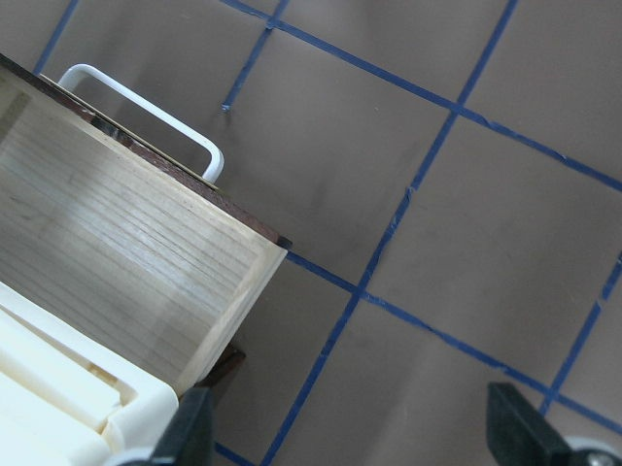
Is the separation between pixel column 45, row 297 and the camera under 20 cm? Yes or no?
Answer: No
Quick one: pixel column 275, row 86 or pixel column 92, row 329, which is farther out from the camera?
Answer: pixel column 275, row 86
Depth to pixel column 272, row 282, please. (Unit: centimeters) No need to be exact. Digits only.
Answer: 53
distance from camera to pixel column 481, row 144? (Unit: centimeters) No need to be exact. Digits only.
Answer: 51
How far are pixel column 352, row 374 and pixel column 92, row 329 from each other? (Unit: centimeters) No need to be exact. Digits only.
Answer: 28
